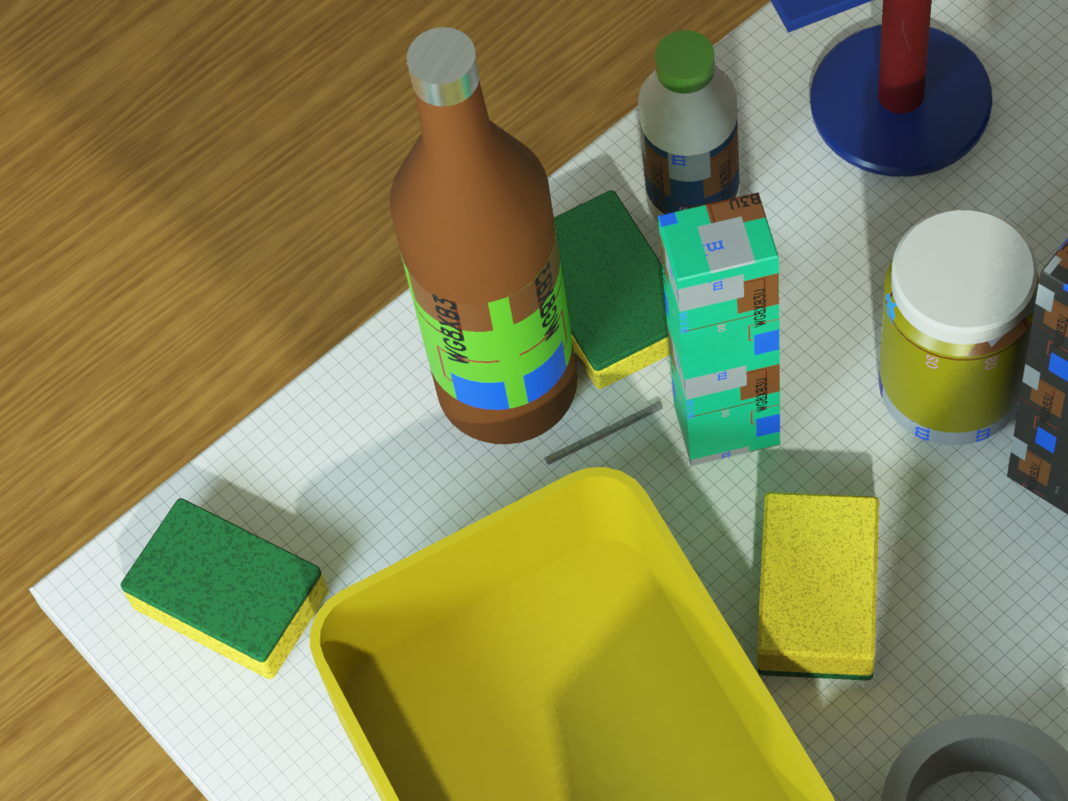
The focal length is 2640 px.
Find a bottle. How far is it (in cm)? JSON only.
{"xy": [688, 127], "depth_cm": 135.7}
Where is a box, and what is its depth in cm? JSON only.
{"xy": [723, 327], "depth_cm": 125.6}
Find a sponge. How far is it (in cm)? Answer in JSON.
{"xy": [225, 587], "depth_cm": 133.7}
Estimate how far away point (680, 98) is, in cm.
134.7
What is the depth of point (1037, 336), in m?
1.224
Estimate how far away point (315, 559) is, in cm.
137.3
